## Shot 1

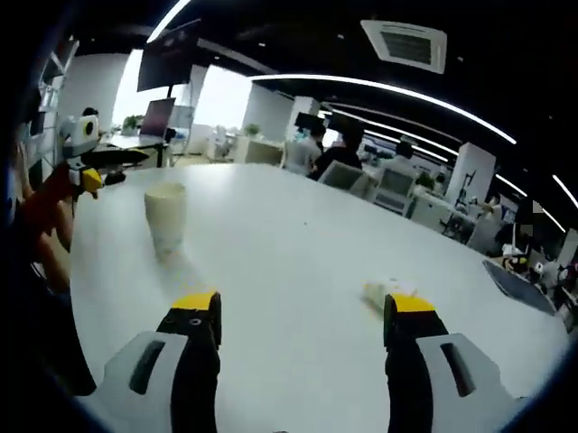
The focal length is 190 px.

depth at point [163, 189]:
0.26 meters
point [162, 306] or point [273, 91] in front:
Point [162, 306]
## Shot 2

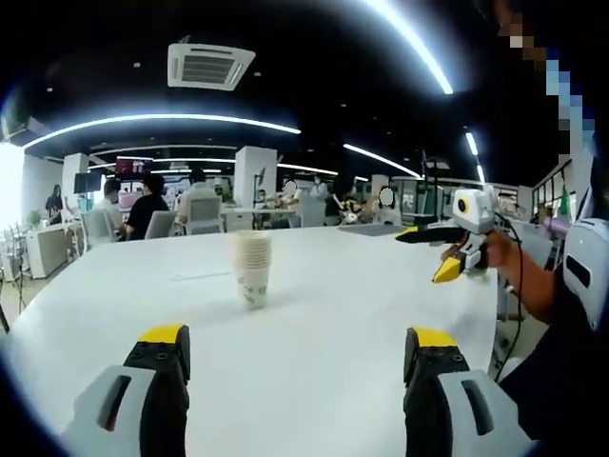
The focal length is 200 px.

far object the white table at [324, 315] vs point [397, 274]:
Point [397, 274]
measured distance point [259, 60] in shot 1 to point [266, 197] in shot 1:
4.74 meters
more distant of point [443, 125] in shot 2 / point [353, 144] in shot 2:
Point [353, 144] in shot 2
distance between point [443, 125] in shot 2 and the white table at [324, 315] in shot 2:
4.27 meters
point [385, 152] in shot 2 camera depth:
4.95 meters
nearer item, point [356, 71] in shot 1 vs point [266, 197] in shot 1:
Point [266, 197] in shot 1
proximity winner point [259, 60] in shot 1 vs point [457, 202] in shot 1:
Point [457, 202] in shot 1
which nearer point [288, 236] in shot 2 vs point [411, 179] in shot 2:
Point [288, 236] in shot 2
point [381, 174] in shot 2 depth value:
5.40 meters
